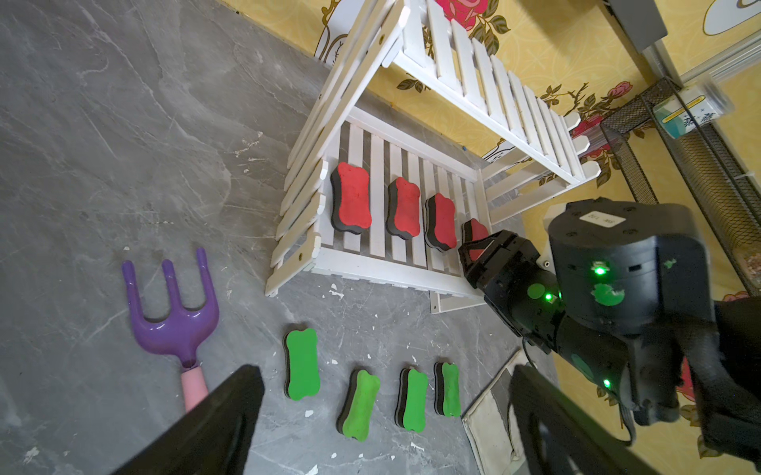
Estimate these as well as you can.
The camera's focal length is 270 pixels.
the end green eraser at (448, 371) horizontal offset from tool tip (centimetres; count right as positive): +10.8
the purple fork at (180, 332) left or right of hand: left
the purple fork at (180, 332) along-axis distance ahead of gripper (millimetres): 139
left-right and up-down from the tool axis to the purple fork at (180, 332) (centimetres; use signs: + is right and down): -21.0, +12.5
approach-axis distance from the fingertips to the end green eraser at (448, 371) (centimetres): 22.8
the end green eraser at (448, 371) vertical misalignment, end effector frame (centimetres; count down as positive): +30.3
